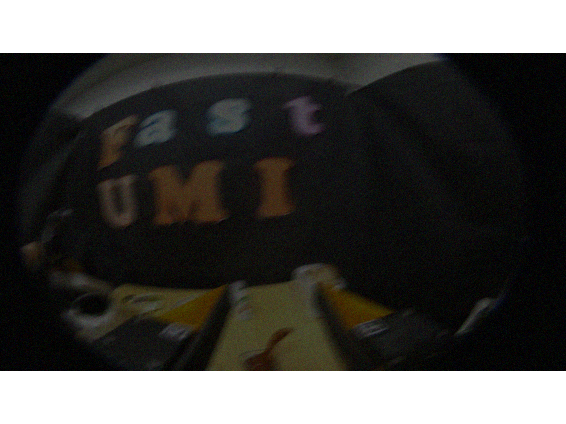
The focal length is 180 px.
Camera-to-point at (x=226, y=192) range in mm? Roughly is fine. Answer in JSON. {"answer_mm": 758}
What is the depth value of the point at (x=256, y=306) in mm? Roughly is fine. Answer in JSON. {"answer_mm": 610}
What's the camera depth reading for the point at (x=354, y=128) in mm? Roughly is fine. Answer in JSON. {"answer_mm": 874}
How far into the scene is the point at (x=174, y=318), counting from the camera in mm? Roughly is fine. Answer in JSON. {"answer_mm": 71}
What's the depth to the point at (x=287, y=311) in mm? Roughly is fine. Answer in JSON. {"answer_mm": 572}
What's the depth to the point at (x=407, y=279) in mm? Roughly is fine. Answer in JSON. {"answer_mm": 644}
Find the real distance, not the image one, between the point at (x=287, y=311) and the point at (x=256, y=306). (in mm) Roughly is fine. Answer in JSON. {"answer_mm": 130}
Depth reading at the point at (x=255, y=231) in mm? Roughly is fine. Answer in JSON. {"answer_mm": 818}
